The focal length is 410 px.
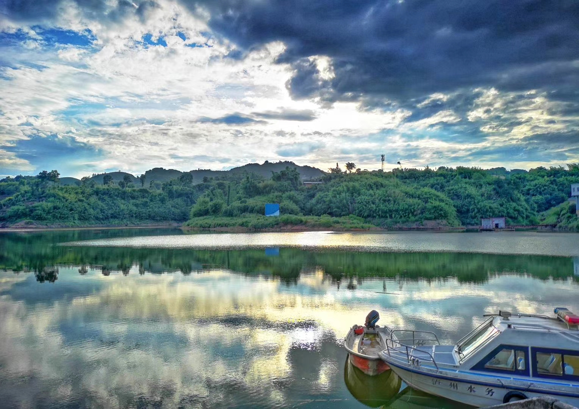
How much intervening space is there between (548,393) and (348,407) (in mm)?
4902

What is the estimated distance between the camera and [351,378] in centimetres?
1299

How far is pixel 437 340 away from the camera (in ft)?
44.0

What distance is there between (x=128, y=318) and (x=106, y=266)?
1973cm

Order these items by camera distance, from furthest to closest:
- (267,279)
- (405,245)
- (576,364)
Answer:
(405,245), (267,279), (576,364)

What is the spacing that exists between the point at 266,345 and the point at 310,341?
1813 millimetres

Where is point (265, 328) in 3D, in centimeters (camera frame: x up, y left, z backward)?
(-545, 107, -1797)

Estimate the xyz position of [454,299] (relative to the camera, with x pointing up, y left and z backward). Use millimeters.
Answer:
(-5355, -9330, -23141)

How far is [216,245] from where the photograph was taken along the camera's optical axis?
5844cm

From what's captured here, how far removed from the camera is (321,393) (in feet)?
39.5

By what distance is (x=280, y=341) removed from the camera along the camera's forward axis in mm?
16297

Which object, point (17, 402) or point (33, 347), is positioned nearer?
point (17, 402)

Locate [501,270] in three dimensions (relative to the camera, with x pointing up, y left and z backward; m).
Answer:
(-5.36, -17.06, -33.06)

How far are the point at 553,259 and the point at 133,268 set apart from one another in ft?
128

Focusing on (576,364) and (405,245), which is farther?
(405,245)

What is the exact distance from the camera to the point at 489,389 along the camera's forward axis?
1023cm

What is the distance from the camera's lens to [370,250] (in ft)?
159

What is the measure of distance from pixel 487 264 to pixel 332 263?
13.7 m

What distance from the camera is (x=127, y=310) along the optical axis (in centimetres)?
2142

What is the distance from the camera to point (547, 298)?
74.8 ft

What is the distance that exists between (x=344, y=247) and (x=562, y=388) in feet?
142

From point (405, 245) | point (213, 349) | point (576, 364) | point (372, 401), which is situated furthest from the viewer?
point (405, 245)

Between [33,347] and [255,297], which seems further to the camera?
[255,297]
